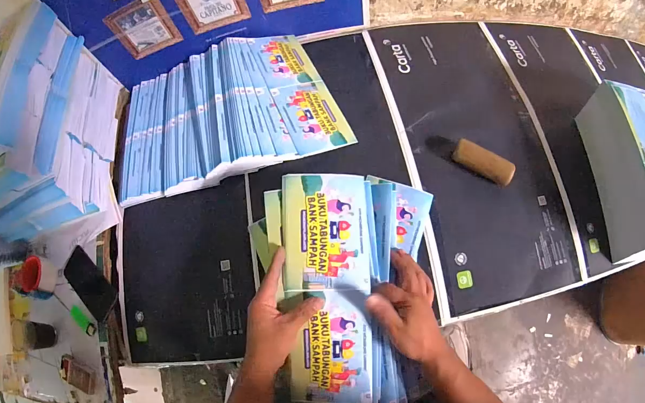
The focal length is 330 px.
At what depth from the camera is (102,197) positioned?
0.543 m

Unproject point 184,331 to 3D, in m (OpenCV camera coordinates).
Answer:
(-0.235, 0.214, 0.497)

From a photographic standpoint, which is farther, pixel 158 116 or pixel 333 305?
pixel 158 116

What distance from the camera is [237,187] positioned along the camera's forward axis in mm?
576

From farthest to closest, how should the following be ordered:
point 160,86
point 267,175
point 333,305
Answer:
point 160,86
point 267,175
point 333,305

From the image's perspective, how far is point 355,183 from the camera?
457 millimetres

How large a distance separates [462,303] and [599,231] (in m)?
0.332

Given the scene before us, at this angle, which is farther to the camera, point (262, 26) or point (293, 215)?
point (262, 26)

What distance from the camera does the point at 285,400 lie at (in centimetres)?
38.8

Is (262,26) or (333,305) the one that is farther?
(262,26)

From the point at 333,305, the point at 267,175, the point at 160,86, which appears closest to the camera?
the point at 333,305

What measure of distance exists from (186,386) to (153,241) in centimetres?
101.1

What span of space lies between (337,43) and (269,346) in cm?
59.6

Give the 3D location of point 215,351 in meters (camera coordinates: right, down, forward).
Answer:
(-0.175, 0.242, 0.483)

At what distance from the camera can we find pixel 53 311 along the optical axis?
0.497 metres

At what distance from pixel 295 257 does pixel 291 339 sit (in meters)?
0.105

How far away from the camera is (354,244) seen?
431mm

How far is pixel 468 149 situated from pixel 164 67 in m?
0.665

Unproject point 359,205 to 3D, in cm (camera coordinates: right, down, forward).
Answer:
(5.0, 0.4, 44.7)

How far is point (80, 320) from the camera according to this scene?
480 mm

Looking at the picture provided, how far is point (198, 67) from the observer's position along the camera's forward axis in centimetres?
62.8

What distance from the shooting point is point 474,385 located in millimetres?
345

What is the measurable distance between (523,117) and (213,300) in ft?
2.177
